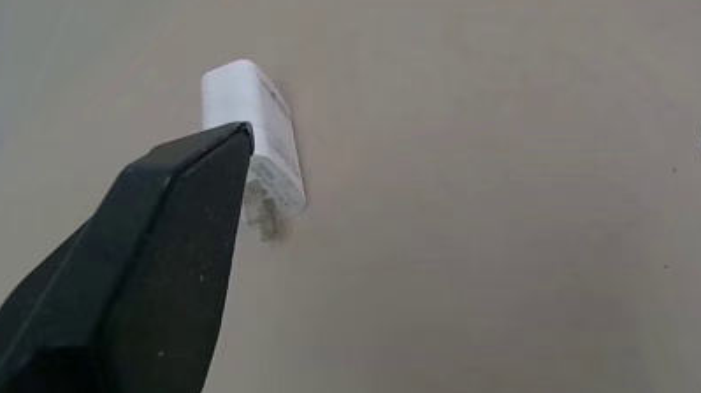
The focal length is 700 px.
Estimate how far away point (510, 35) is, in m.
0.26
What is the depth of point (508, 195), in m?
0.22
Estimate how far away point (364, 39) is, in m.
0.28
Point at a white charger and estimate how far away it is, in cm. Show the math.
Position in the image: (238, 92)
Edges: (223, 67), (289, 214)
Apparent size = √((289 − 223)² + (214 − 67)²) = 161 px
Actual size ≈ 5.5 cm
Depth = focal length × actual size / apparent size = 700 × 5.5 / 161 = 23.9 cm
